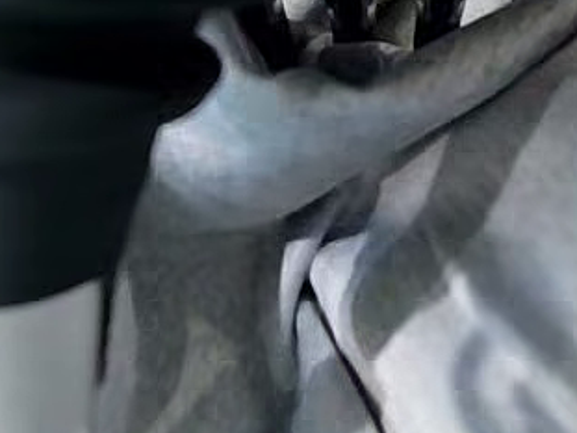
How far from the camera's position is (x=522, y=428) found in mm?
106

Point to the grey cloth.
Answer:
(414, 86)

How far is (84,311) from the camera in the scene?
71 mm

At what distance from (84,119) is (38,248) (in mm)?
15

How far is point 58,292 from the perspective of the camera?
0.221 feet

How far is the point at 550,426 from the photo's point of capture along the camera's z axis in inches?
4.10

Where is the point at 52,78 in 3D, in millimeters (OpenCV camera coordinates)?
(-20, -12, 52)

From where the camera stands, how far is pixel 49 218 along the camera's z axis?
0.202 feet

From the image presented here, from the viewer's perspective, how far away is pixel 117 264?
73 millimetres

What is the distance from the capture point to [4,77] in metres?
0.051

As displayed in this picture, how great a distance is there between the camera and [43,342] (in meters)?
0.070

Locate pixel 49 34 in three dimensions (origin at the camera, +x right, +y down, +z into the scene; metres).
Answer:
(-0.020, -0.015, 0.051)
